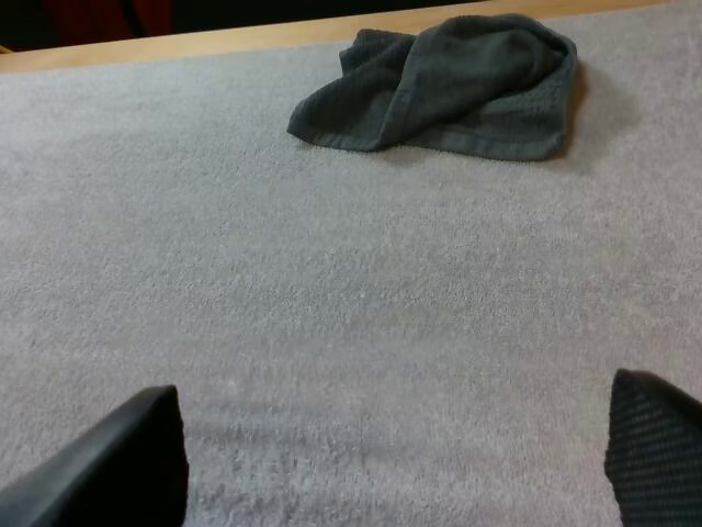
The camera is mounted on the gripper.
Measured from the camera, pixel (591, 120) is 21.1 inches away.
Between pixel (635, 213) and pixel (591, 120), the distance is 4.5 inches.
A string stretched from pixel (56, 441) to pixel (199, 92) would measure 16.6 inches.
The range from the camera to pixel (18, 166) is 27.0 inches.
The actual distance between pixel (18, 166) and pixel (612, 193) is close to 22.4 inches.
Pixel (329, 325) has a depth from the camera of 17.2 inches.
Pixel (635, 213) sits 17.9 inches from the camera.
